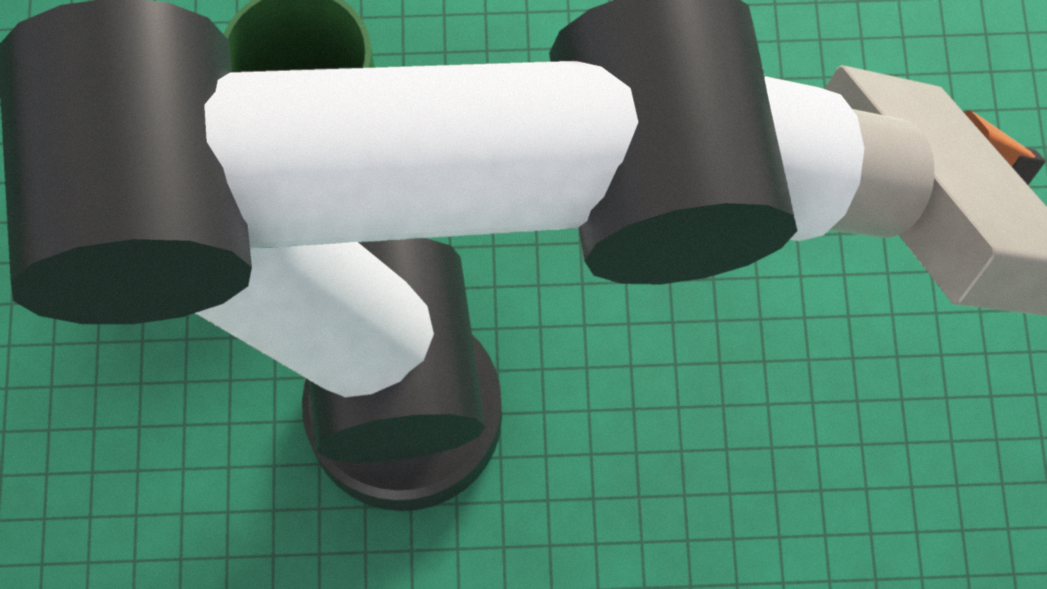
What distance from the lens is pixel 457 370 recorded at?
809mm

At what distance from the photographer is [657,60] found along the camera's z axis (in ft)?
2.067

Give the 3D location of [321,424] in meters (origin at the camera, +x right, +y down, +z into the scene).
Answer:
(-0.092, 0.060, 0.806)

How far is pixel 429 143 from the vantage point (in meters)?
0.603

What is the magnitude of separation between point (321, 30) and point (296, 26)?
0.045 ft

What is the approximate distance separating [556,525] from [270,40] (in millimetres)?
300

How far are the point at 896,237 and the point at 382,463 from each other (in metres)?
0.314

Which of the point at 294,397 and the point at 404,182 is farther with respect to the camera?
the point at 294,397

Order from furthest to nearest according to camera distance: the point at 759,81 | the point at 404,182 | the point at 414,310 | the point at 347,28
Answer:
1. the point at 347,28
2. the point at 414,310
3. the point at 759,81
4. the point at 404,182

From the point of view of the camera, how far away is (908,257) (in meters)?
0.978

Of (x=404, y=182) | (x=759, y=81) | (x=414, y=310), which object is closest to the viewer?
(x=404, y=182)

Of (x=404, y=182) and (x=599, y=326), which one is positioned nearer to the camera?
(x=404, y=182)

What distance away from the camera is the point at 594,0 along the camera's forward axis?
103.0 cm

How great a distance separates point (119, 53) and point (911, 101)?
1.160ft

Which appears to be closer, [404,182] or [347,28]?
[404,182]

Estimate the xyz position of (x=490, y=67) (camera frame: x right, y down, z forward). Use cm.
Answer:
(-1.2, -8.1, 63.2)

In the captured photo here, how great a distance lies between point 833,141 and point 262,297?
0.731 ft

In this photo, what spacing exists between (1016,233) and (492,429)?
0.313 metres

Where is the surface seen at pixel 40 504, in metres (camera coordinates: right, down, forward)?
(-0.255, 0.111, 0.932)

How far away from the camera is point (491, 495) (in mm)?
934

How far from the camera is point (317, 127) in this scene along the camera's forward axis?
59.2 cm

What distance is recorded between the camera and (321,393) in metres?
0.808

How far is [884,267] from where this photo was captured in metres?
0.976
